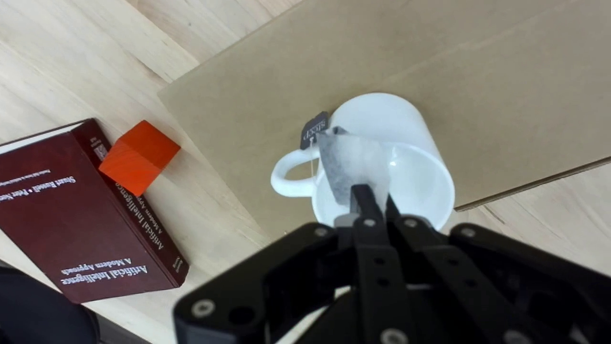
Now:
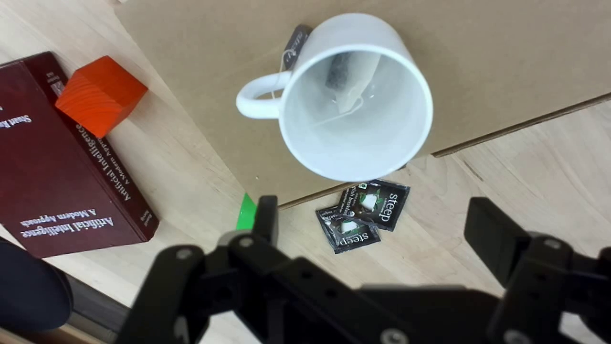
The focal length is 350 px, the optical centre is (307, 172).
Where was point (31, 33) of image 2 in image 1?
[76, 102]
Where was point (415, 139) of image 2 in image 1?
[439, 216]
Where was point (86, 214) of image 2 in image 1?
[122, 262]
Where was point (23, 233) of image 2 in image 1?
[63, 280]
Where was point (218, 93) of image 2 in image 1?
[249, 160]
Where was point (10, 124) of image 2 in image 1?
[56, 184]
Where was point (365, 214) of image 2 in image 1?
hidden
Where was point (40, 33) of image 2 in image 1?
[85, 103]
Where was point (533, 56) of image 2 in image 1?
[547, 121]
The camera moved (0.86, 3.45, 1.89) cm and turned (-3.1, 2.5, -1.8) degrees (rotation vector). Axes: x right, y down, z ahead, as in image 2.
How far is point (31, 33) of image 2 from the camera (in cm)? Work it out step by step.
In image 1: (76, 102)
Lens distortion: small
With the camera's turn undone = (76, 102) rotated by (3.1, -2.5, 1.8) degrees = (53, 72)
Parallax in y = 72 − 33 = 39 px
Pixels from centre = 72 − 172 = -100 px
Depth = (focal length × move down − pixels from centre × move ahead) / parallax = (350 × 3.45 − (-100) × 1.89) / 39 = (1207.5 − (-189)) / 39 = 1396.5 / 39 = 35.8 cm
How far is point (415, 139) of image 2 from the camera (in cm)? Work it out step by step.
In image 1: (439, 216)
Lens distortion: small
With the camera's turn undone = (439, 216) rotated by (3.1, -2.5, 1.8) degrees = (420, 200)
Parallax in y = 200 − 139 = 61 px
Pixels from centre = 200 − 172 = 28 px
Depth = (focal length × move down − pixels from centre × move ahead) / parallax = (350 × 3.45 − 28 × 1.89) / 61 = (1207.5 − 52.92) / 61 = 1154.58 / 61 = 18.9 cm
